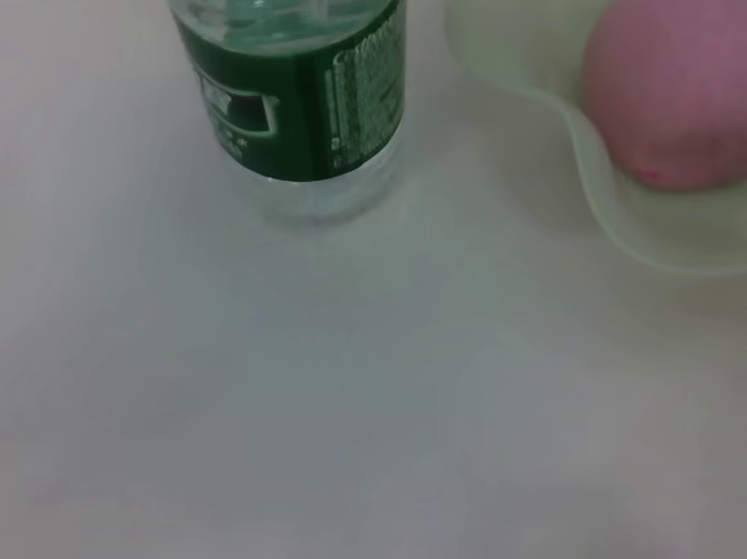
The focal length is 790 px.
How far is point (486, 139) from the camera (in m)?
0.267
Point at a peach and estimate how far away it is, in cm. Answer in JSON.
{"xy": [682, 94], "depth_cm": 21.8}
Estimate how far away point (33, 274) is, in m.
0.256
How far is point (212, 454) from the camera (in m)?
0.229
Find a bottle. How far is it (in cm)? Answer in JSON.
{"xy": [298, 94], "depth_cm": 19.6}
